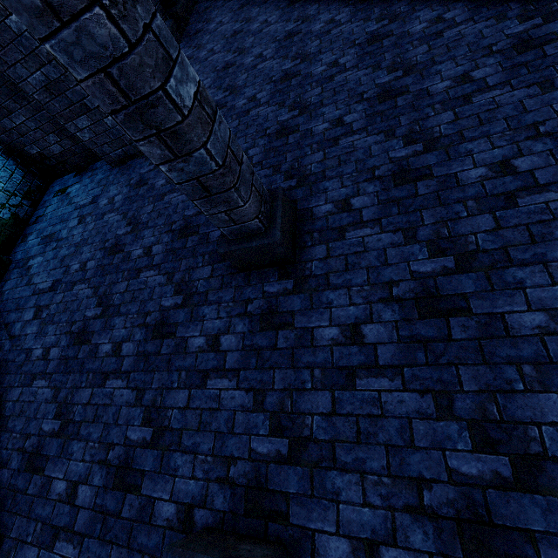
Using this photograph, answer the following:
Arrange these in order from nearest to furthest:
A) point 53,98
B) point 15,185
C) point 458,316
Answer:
1. point 458,316
2. point 53,98
3. point 15,185

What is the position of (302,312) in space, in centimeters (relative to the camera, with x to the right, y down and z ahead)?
(24, 34, 279)

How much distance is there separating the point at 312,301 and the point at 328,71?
158 inches

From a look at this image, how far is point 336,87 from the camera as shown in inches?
167

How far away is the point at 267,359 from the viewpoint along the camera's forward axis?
272cm

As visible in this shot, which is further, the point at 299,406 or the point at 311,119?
the point at 311,119

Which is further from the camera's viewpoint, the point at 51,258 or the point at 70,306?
the point at 51,258

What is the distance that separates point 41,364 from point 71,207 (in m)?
3.68

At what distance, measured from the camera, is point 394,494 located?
75.3 inches

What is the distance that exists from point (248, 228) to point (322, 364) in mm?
1443

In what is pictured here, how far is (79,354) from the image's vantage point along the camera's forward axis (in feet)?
12.6

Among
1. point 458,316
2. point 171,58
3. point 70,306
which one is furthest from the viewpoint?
point 70,306

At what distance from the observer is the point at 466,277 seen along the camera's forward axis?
7.68ft

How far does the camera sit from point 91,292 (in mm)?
4395

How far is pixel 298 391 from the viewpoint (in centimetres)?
247

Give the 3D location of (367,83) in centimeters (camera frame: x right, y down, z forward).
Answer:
(127, -280, 400)

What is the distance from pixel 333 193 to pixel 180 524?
3.58 m

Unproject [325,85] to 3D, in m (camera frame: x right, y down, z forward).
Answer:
(0.73, -3.05, 4.39)

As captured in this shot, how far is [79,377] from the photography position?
365cm

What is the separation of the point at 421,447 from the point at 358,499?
1.89 ft

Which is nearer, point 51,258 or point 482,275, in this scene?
point 482,275

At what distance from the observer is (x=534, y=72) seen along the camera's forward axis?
117 inches

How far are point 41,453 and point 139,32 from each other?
14.4ft
